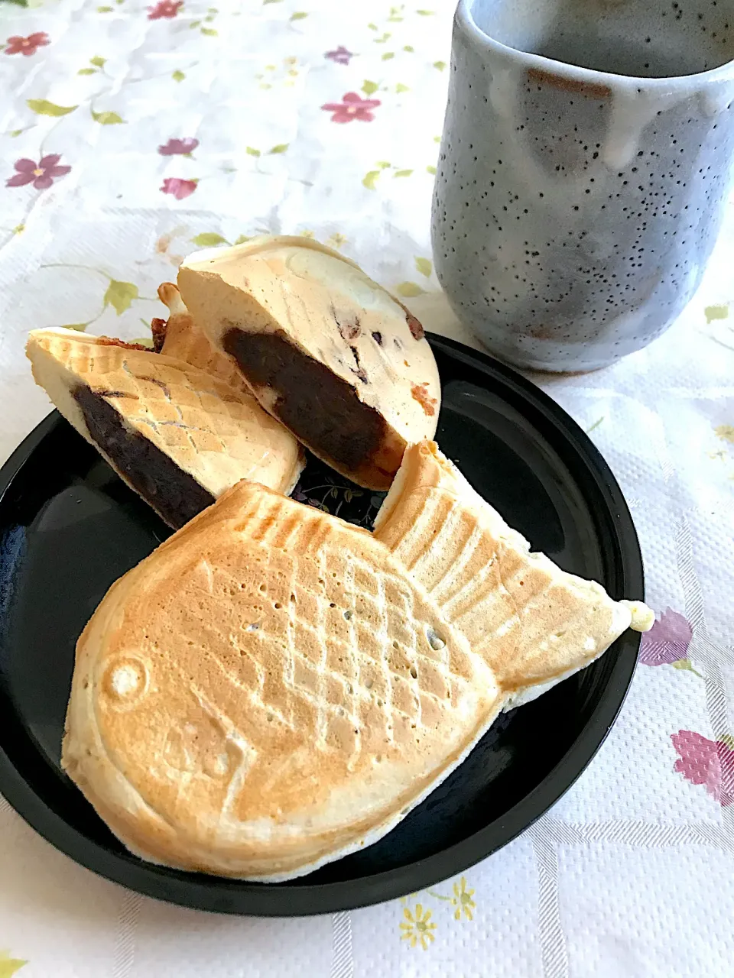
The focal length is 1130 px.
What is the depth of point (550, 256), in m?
0.285
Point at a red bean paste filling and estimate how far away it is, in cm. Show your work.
Location: (310, 398)
Opposite edges: (229, 330), (374, 453)
Size in the image = √((374 − 229)² + (453 − 330)²) = 190 px
True size ≈ 4.9 cm
Depth = focal length × true size / size in the image = 1130 × 4.9 / 190 = 29.1 cm
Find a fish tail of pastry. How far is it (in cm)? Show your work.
Location: (496, 580)
Opposite edges: (394, 484), (590, 662)
Size in the image = √((590 − 394)² + (662 − 484)²) = 265 px
True size ≈ 5.9 cm
Depth = focal length × true size / size in the image = 1130 × 5.9 / 265 = 25.2 cm
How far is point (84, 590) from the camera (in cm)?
28.4
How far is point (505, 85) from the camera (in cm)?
26.0
